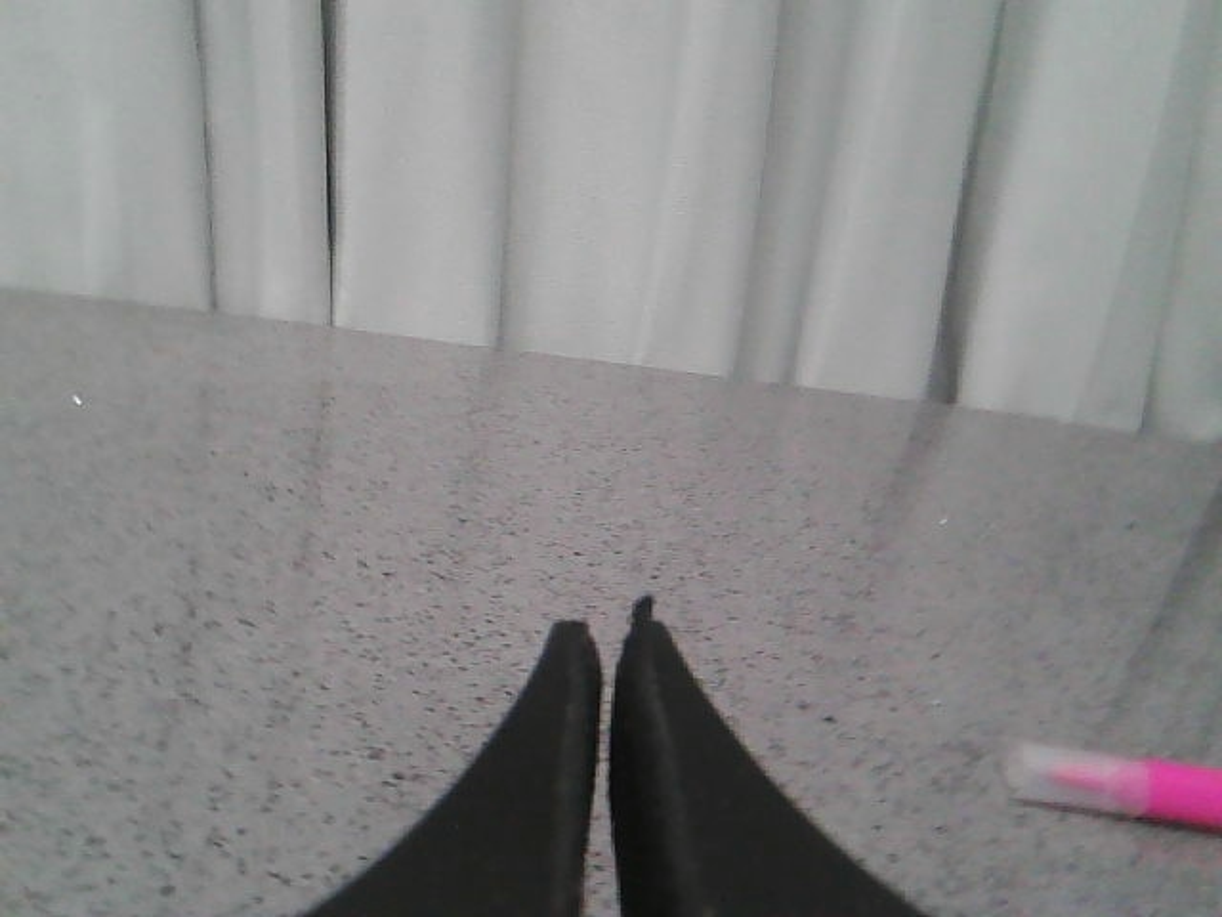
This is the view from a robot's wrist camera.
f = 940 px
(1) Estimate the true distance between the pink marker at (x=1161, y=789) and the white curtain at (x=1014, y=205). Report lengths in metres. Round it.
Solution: 0.43 m
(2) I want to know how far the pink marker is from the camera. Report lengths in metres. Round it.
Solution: 0.26 m
